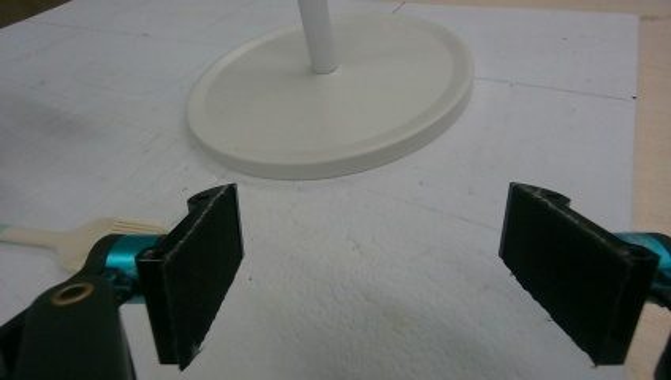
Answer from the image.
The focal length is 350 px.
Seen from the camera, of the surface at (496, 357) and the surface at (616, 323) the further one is the surface at (496, 357).
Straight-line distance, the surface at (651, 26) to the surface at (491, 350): 28 cm.
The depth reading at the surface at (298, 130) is 20 cm.
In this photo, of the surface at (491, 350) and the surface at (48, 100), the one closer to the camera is the surface at (491, 350).
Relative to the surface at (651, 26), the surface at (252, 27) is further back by 12 cm.
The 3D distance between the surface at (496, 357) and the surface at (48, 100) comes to 41 cm.
